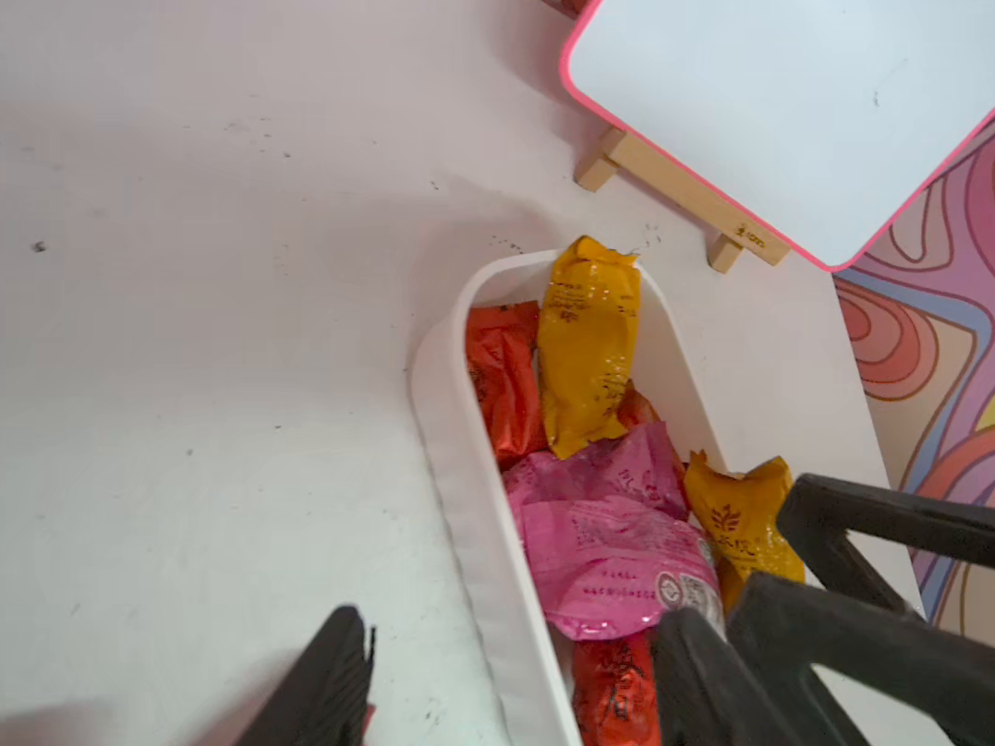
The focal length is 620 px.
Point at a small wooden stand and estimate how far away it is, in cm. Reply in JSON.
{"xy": [622, 152], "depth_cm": 42.3}
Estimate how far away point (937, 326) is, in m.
0.67
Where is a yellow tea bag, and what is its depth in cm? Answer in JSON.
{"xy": [591, 294], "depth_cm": 32.5}
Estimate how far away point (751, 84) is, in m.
0.44
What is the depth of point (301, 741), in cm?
6.7
